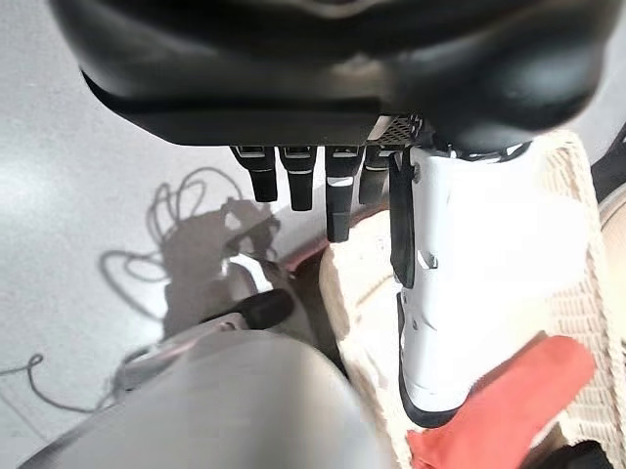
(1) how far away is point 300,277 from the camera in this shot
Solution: 63.2 cm
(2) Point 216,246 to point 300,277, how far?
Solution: 17.2 cm
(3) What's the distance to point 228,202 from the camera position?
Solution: 60.1 cm
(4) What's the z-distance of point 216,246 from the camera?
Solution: 58.6 cm
